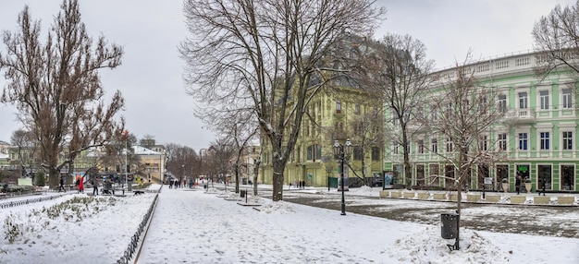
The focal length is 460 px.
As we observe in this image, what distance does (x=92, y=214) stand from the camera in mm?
16266

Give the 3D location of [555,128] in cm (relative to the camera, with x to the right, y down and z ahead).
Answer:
(2274, -28, 3894)

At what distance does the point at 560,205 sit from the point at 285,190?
31.7 m

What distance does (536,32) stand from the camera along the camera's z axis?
1123 inches

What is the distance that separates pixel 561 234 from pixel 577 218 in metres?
5.41

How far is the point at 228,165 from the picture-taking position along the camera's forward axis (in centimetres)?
5653

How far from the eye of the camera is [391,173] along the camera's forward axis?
45.5 meters

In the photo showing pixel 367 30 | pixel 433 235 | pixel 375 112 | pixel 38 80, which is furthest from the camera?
pixel 375 112

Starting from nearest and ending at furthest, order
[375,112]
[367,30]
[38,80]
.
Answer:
[367,30] → [38,80] → [375,112]

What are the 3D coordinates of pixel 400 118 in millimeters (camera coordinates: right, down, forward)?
(9018, -1085, 36844)

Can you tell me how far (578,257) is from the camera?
9.72 metres

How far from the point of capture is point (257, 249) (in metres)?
10.6

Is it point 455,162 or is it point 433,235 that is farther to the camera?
point 455,162

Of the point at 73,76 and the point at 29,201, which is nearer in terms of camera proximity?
the point at 29,201

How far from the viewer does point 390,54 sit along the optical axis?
3688 centimetres

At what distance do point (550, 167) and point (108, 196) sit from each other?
35.7m

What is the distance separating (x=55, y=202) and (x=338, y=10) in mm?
16282

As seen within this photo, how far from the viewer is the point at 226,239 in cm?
1190

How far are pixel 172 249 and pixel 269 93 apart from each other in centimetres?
1743

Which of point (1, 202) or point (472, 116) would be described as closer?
point (472, 116)

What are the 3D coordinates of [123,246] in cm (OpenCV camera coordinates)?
(-367, 254, 1005)

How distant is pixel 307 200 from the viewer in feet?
104

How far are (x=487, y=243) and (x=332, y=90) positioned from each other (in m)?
13.3
